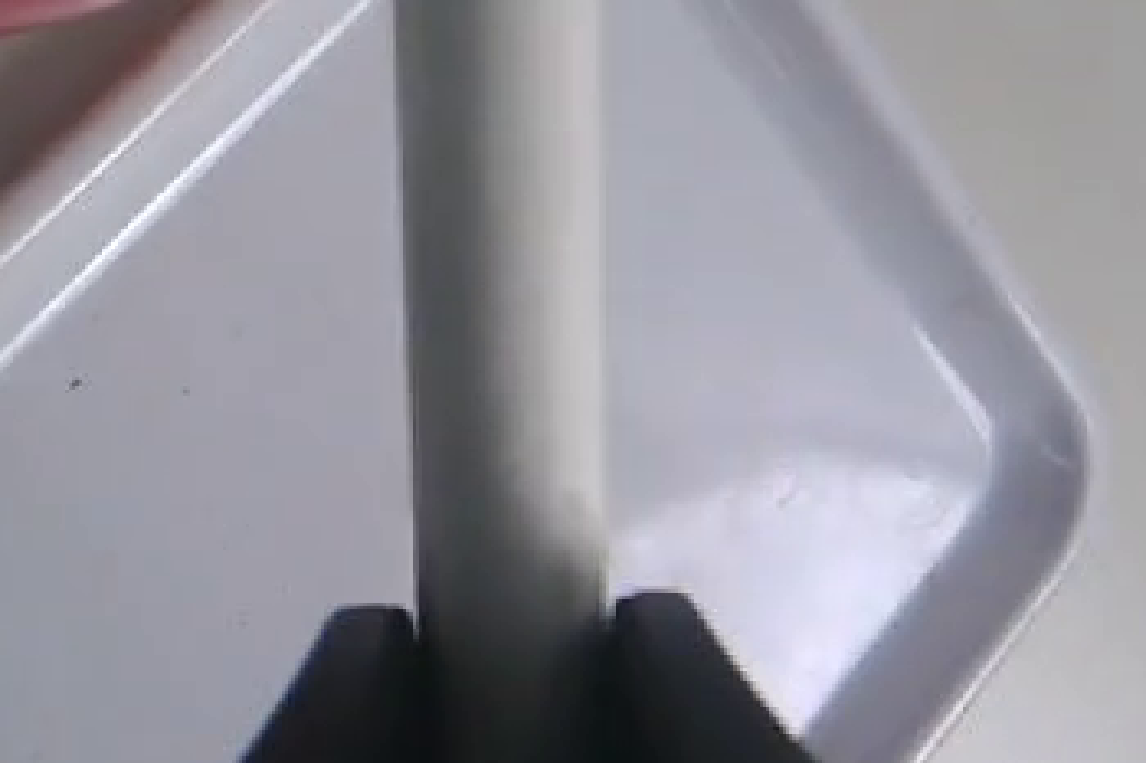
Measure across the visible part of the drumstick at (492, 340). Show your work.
True span: about 1.2 cm
Endpoints: (411, 341), (601, 339)
Span in pixels = sqrt((601 - 411)^2 + (341 - 339)^2) = 190 px
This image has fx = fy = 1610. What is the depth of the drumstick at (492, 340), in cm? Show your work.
Depth = focal length * true span / span in pixels = 1610 * 1.2 / 190 = 10.2 cm
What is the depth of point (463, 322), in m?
0.100
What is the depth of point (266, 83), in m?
0.239
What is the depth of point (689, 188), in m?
0.277
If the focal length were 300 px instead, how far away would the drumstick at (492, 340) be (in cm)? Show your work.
Depth = focal length * true span / span in pixels = 300 * 1.2 / 190 = 1.9 cm
